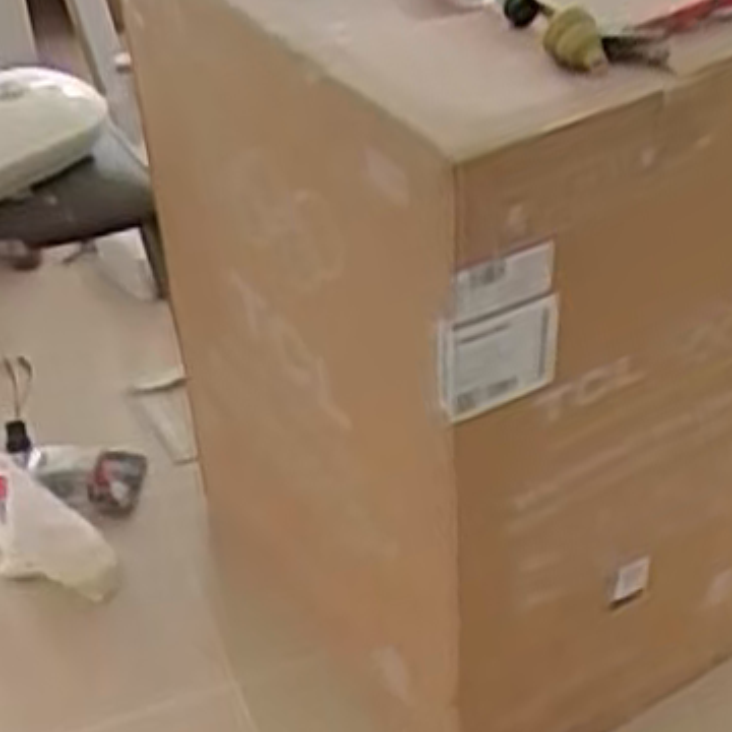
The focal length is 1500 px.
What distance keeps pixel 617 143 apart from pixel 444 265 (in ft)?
0.598

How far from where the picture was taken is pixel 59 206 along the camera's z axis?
1.975 meters

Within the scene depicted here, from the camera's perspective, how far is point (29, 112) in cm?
198.2

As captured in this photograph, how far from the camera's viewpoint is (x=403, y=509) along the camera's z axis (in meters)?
1.649

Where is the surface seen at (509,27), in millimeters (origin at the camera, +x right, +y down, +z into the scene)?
(140, -327, 1473)

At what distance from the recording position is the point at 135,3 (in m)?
1.742

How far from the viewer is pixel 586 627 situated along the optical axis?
1729mm

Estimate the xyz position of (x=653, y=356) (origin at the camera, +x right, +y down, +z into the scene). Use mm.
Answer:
(292, -10, 1507)

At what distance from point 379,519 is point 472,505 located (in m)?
0.245

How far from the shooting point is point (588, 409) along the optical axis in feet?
4.895

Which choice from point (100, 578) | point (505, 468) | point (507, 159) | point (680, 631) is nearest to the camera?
point (507, 159)

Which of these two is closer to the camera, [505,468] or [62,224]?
[505,468]

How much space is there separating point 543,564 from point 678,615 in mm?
309

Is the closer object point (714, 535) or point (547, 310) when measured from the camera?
point (547, 310)

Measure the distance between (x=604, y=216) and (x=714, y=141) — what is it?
0.135m

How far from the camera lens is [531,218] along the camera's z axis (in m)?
1.299

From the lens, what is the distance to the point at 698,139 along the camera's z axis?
1354 mm

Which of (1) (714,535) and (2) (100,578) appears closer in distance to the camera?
(1) (714,535)

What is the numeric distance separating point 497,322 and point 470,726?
1.998 ft

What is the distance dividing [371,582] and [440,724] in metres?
0.190

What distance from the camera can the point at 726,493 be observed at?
1.739 metres

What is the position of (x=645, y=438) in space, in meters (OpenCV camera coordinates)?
(0.299, 0.076, 1.581)

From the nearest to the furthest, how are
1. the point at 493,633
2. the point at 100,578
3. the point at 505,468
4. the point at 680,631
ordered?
1. the point at 505,468
2. the point at 493,633
3. the point at 680,631
4. the point at 100,578
